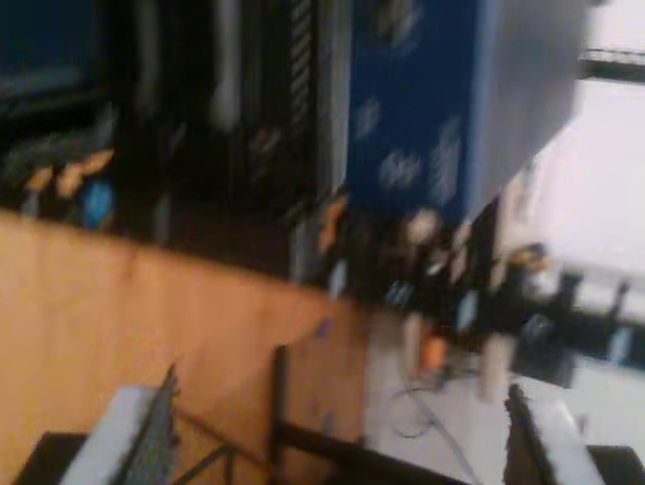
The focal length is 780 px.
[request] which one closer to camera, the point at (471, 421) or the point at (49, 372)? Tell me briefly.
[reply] The point at (49, 372) is nearer the lens.
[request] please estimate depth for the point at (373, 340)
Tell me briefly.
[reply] I'd estimate 2.62 meters.
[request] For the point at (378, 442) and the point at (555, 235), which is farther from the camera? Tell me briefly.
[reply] The point at (378, 442) sits farther back.
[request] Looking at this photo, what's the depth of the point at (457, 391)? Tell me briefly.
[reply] The camera is 2.53 meters from the point at (457, 391).
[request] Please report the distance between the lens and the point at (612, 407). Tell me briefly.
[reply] 2.25 meters, roughly.
